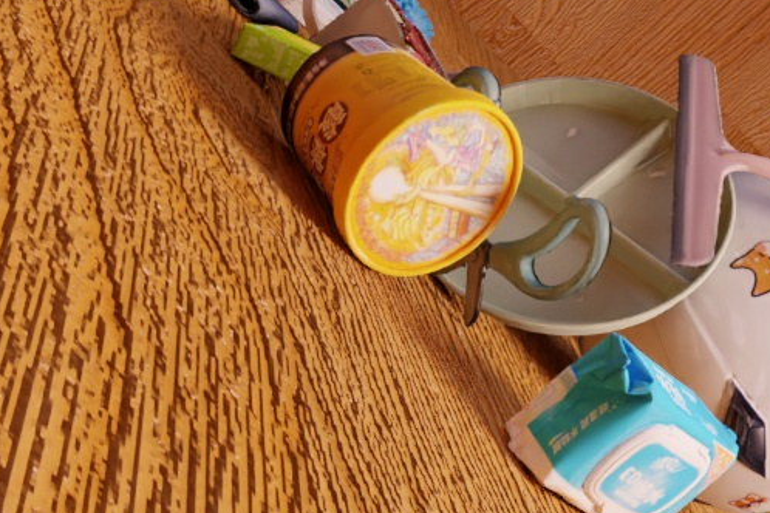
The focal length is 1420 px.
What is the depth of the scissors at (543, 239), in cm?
88.2
